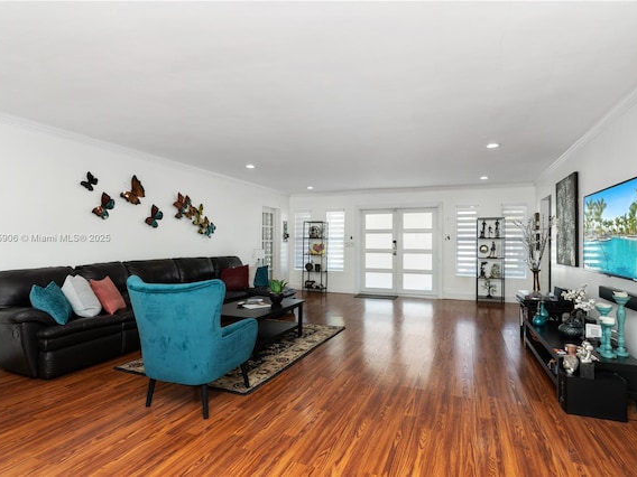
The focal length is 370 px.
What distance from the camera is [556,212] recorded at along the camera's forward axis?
210 inches

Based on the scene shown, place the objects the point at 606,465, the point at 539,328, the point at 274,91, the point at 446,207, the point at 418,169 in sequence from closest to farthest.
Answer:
the point at 606,465 < the point at 274,91 < the point at 539,328 < the point at 418,169 < the point at 446,207

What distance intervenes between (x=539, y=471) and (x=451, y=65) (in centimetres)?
257

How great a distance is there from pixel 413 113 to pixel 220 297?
7.89 feet

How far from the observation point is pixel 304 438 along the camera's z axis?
2.42 m

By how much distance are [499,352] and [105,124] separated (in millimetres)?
4983

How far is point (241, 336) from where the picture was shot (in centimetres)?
297

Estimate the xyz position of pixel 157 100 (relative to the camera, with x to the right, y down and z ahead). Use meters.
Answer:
(-1.40, -1.20, 3.26)

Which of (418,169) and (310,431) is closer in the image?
(310,431)

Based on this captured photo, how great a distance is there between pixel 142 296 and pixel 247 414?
3.75 feet

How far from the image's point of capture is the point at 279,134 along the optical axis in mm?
4232

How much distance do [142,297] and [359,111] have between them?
2413 millimetres

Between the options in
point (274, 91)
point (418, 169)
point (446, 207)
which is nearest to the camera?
point (274, 91)

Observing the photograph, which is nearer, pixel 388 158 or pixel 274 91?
pixel 274 91

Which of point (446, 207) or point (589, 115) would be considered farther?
point (446, 207)

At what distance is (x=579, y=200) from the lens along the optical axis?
4.34 metres

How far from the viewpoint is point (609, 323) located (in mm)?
2758

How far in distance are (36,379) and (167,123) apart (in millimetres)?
2701

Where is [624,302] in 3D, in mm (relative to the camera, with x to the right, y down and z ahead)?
(2374, 501, 2843)

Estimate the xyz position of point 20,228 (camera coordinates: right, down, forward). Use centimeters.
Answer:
(-310, -10, 394)

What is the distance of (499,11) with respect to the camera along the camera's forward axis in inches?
76.7

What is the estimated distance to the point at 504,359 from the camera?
12.9 feet

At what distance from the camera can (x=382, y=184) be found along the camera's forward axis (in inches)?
301
